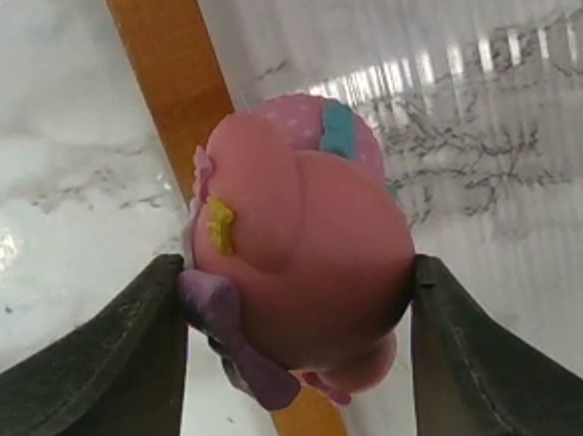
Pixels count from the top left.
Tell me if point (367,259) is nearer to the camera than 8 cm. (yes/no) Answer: no
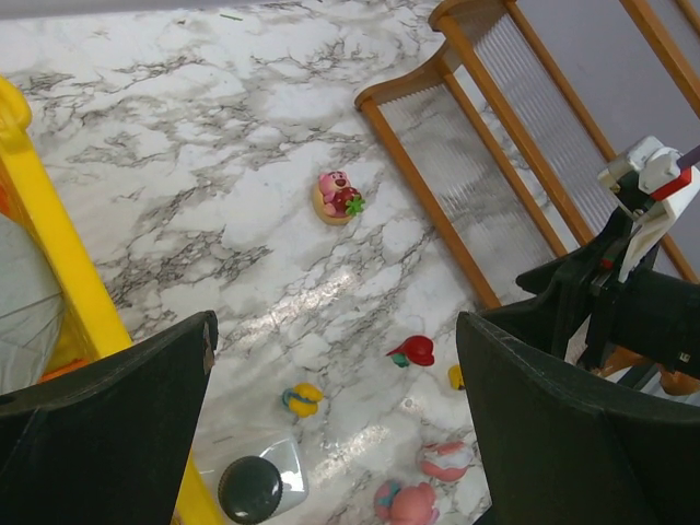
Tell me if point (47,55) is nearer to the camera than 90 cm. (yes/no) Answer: yes
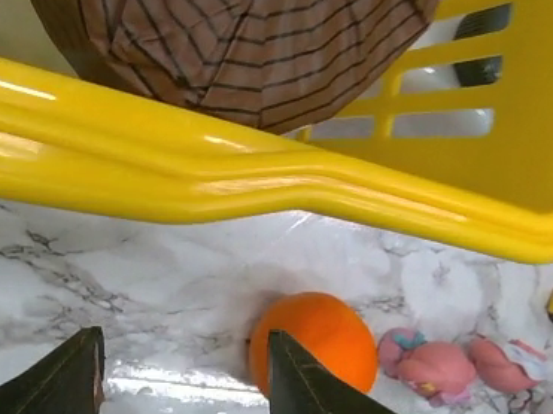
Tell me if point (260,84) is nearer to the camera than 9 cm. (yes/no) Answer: no
